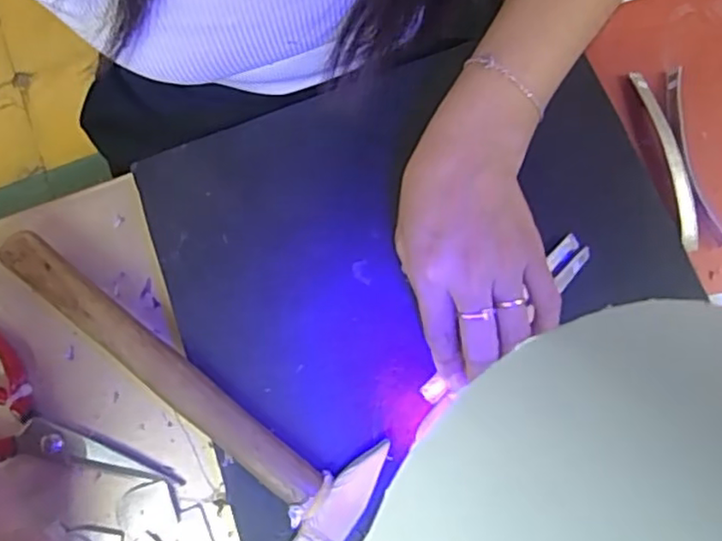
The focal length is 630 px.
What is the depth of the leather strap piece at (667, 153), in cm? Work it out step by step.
Opposite edges: (640, 73), (698, 249)
Actual size ≈ 12.2 cm
Apparent size = √((698 − 640)² + (249 − 73)²) = 185 px
Distance from the camera = focal length × actual size / apparent size = 630 × 12.2 / 185 = 41.5 cm
